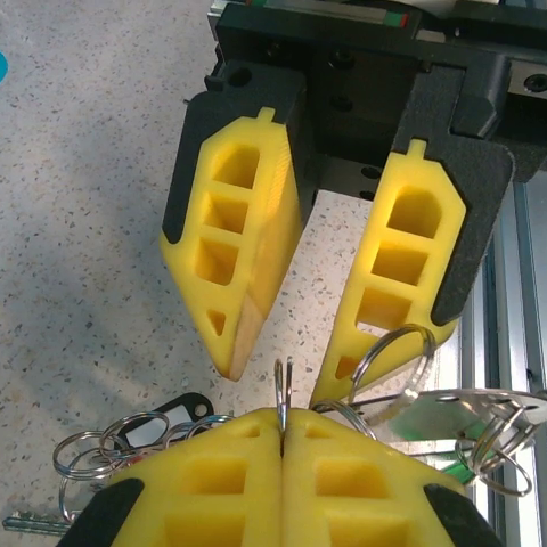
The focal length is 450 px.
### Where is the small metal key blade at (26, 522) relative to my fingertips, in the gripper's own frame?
11.0 cm to the left, 10.9 cm down, 5.0 cm forward

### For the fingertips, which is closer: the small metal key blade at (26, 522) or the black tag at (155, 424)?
the black tag

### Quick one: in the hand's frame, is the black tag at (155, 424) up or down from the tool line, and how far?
8.6 cm down

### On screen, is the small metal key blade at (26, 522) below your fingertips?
yes

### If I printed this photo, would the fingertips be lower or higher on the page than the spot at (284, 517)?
higher

